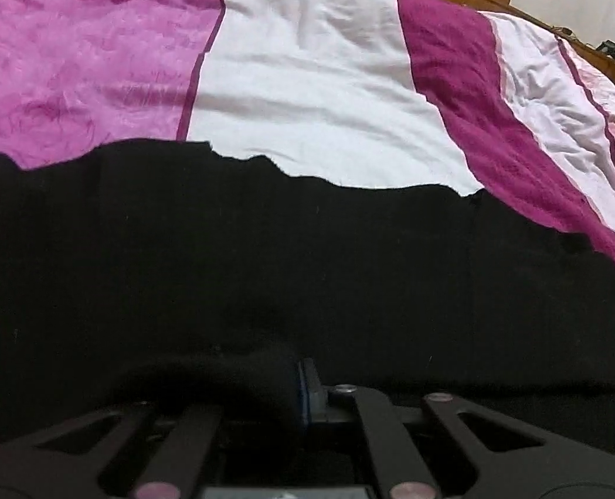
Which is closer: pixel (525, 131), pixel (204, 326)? pixel (204, 326)
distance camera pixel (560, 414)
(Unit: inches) roughly 7.6 inches
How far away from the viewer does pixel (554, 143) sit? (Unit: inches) roughly 23.4 inches
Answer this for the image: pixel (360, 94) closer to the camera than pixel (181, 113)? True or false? false
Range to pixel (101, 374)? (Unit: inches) roughly 5.7 inches
